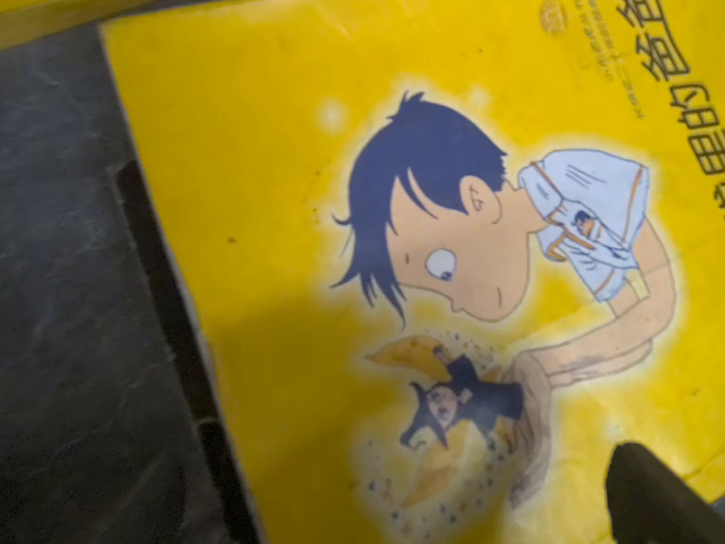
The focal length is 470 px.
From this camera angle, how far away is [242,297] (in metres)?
0.099

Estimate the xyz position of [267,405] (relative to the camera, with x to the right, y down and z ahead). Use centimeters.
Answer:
(-1.9, 2.4, 9.9)

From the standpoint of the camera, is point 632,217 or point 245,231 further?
point 632,217

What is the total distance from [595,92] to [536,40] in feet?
0.071

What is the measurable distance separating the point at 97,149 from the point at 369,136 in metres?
0.075

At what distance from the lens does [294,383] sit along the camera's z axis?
0.100 metres

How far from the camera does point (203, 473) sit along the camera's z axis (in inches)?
5.05

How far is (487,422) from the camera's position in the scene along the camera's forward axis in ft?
0.360

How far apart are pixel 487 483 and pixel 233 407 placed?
0.188 ft

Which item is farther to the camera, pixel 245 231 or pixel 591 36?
pixel 591 36

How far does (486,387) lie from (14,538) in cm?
11.2

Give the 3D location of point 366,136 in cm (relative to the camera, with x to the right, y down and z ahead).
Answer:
(0.1, -3.0, 10.7)

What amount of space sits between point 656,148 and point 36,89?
6.73 inches

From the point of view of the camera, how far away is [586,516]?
4.48 inches

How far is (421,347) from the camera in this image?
0.352ft

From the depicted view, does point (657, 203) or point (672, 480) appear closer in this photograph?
point (672, 480)

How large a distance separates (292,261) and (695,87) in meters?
0.130

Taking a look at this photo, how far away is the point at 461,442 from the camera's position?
0.108m

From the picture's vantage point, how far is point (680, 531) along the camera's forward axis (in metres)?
0.073

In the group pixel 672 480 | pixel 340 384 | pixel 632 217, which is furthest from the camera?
pixel 632 217

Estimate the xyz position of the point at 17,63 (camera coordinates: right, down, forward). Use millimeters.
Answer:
(-91, -52, 124)

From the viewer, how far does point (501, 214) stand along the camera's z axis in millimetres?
114

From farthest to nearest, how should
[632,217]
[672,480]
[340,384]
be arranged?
[632,217]
[340,384]
[672,480]
